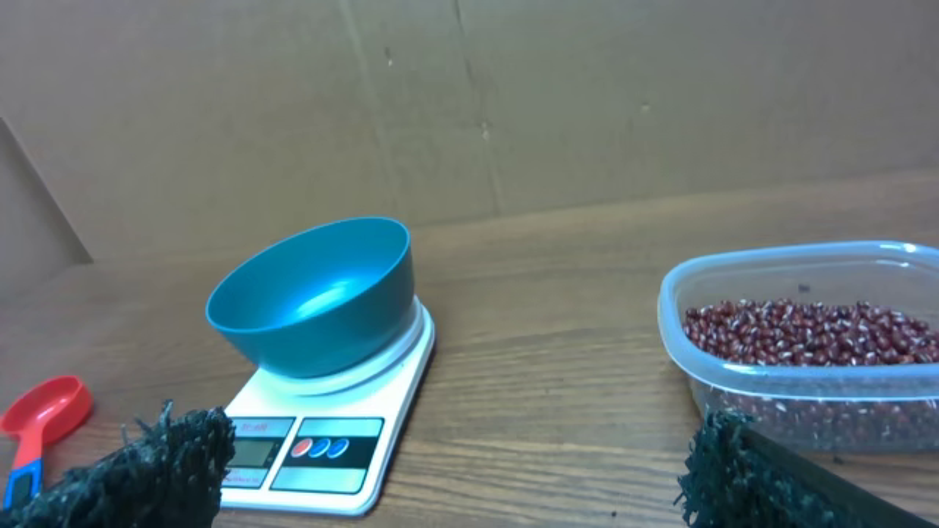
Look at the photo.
Prompt: What advance is still needed to bring the fingertips level with the beans @ [815, 335]?
Response: 16.4 cm.

Prompt: The beans @ [815, 335], left of the hand or right of it?
Response: Right.

